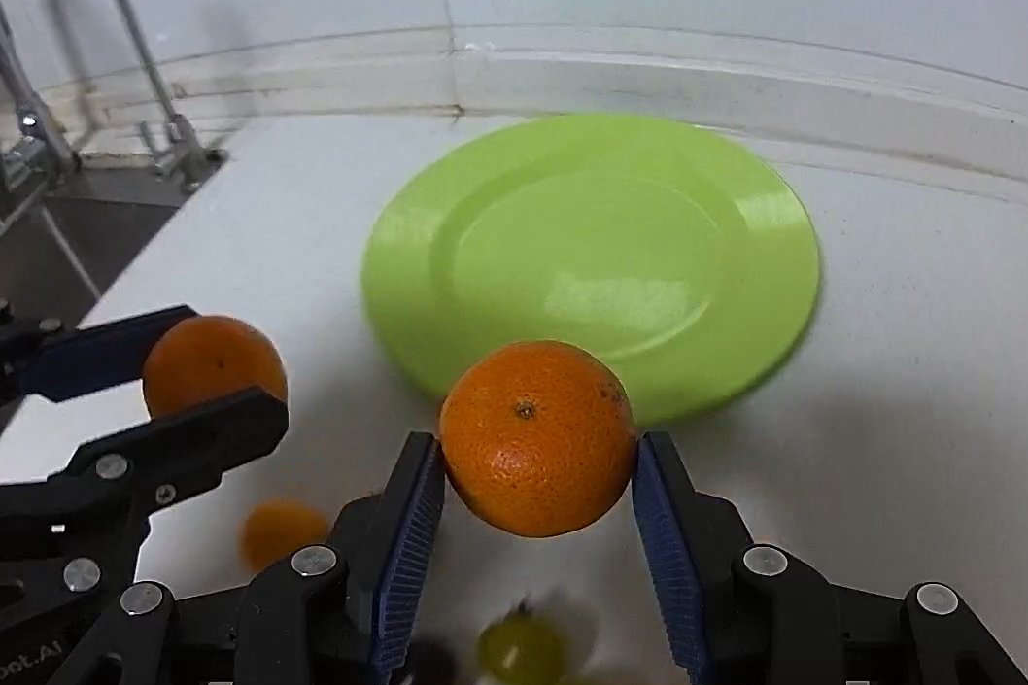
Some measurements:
### Which has the larger distance to the camera, the green plate or the large orange @ [536, 431]?
the green plate

### Give your best guess for how wide the large orange @ [536, 431] is. Give it in centimeters.
approx. 4 centimeters

